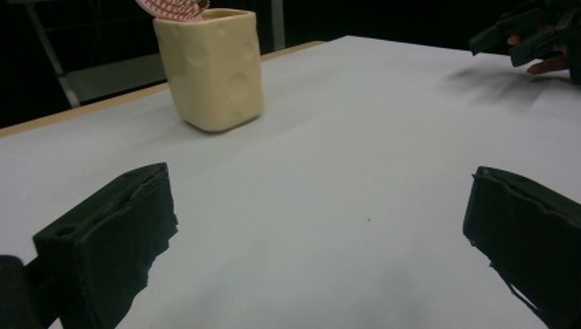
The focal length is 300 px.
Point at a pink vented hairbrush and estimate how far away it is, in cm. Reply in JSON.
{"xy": [174, 14], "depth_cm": 29.4}
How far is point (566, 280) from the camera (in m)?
0.06
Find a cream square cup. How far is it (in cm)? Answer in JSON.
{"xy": [208, 48], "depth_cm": 27.2}
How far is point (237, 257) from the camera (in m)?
0.19
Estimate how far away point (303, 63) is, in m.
0.54
